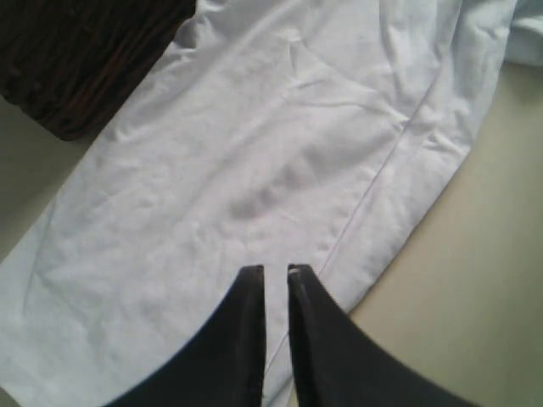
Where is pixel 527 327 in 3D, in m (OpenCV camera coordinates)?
(0.140, 0.078, 0.229)

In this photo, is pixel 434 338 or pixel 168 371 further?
pixel 434 338

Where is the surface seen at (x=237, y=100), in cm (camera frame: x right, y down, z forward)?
(-2.5, -6.5, 32.1)

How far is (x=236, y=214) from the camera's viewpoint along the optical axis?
0.959ft

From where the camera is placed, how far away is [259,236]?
28.3 centimetres

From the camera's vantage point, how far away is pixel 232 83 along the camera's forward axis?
326 millimetres

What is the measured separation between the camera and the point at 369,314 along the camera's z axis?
25.2 cm

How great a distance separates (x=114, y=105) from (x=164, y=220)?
0.349ft

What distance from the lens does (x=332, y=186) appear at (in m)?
0.28

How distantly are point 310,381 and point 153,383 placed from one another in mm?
26

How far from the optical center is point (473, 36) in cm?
28.0

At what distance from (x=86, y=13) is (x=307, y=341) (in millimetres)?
271

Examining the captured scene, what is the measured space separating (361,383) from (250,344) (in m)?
0.03

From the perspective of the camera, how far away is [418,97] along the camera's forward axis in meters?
0.28

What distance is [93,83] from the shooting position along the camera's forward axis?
310 mm

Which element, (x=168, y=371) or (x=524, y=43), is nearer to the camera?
(x=168, y=371)

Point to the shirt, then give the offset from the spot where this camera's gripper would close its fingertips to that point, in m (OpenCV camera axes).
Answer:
(255, 153), offset (-0.012, -0.055, 0.183)

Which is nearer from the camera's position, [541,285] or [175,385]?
[175,385]
